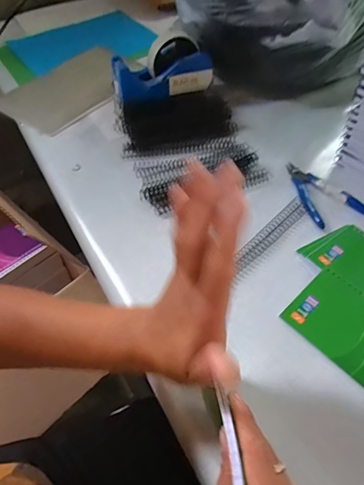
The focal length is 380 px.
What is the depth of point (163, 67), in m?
0.572
